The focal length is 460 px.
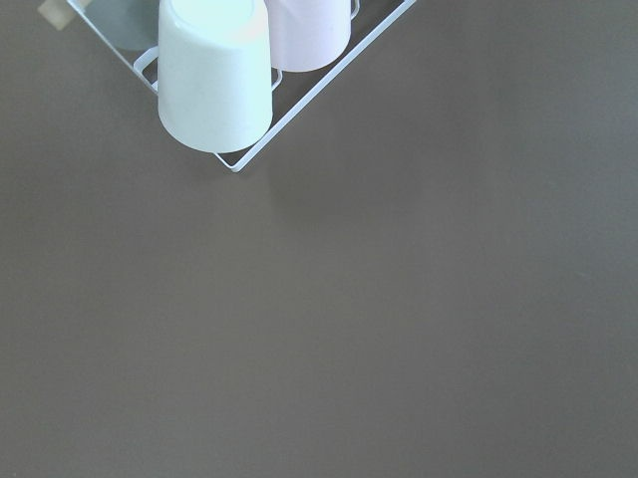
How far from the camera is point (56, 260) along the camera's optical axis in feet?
1.11

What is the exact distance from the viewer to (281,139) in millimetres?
343

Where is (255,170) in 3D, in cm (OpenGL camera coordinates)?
(-4.7, 5.2, -34.2)

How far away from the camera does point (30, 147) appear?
13.63 inches

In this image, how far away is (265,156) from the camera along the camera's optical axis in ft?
1.12

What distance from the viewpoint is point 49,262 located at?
33.9 centimetres

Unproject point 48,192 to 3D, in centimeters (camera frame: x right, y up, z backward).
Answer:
(-20.1, 3.6, -34.4)

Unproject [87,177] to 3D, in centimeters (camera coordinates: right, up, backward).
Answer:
(-17.2, 4.8, -34.4)

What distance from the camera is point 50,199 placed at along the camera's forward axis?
1.126ft

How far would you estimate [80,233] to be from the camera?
34.0 cm

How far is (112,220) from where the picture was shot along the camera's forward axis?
34.1 cm

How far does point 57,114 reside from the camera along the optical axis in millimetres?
347
